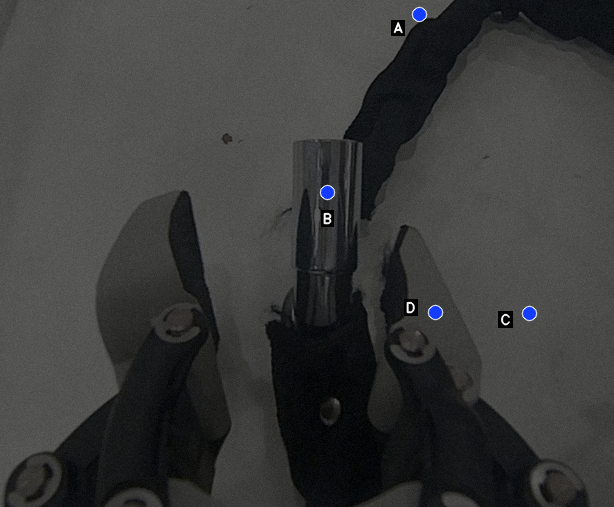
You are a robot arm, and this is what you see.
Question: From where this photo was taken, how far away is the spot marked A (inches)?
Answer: 7.4 inches

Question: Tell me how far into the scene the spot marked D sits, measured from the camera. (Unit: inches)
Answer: 4.0 inches

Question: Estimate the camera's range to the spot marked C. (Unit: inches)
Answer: 5.4 inches

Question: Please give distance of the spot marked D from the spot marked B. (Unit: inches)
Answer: 1.5 inches

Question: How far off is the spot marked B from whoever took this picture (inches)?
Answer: 4.2 inches

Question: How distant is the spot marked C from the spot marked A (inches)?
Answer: 5.4 inches

